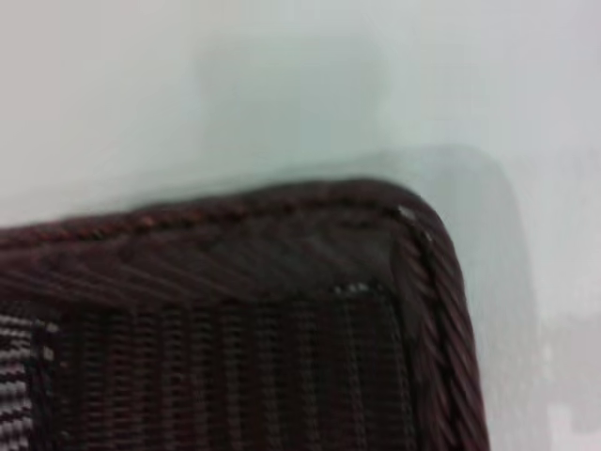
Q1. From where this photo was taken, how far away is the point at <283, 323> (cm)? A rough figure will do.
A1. approx. 29 centimeters

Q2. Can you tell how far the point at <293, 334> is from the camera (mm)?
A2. approx. 286 millimeters

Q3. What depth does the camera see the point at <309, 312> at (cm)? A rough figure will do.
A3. approx. 28 centimeters

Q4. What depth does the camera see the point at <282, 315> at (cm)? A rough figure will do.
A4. approx. 29 centimeters

